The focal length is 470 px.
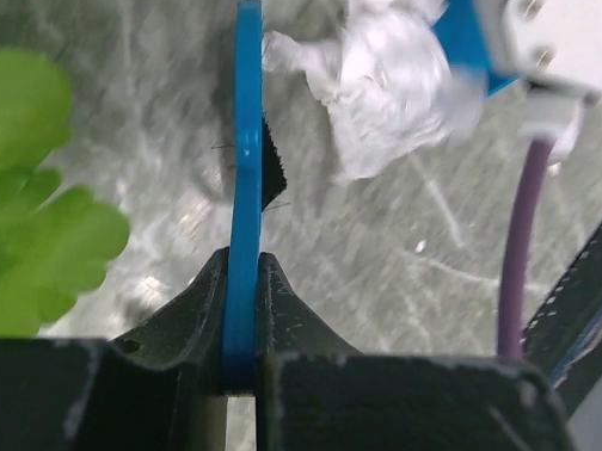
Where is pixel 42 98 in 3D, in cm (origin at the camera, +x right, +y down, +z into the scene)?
(-6.4, -3.1, 10.9)

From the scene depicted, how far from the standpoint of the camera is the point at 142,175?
0.718 ft

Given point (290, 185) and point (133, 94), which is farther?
point (290, 185)

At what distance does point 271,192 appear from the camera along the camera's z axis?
0.793 ft

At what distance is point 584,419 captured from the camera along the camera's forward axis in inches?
17.60

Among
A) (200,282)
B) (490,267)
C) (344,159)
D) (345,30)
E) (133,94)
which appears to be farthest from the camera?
(490,267)

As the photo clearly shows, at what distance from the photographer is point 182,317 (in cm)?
8.7

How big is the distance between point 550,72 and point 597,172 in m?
0.21

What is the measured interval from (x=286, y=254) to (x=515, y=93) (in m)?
0.17

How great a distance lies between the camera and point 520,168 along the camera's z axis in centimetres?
30.6

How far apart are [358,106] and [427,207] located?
0.09 m

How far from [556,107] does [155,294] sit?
0.655 ft

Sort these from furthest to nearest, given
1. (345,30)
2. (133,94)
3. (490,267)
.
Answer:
1. (490,267)
2. (345,30)
3. (133,94)

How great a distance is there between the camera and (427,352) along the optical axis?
0.34m

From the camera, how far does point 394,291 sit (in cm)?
30.7

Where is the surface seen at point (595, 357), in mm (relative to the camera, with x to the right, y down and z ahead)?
(246, 110, 412)

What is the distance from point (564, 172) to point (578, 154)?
15 mm

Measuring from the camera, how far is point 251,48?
0.14 m

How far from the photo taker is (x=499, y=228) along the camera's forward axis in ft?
1.05

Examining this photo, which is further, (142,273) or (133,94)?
(142,273)

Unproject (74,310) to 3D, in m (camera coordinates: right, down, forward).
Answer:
(-0.116, 0.044, 0.232)

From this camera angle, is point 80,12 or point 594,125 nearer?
point 80,12

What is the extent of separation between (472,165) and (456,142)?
0.02 meters
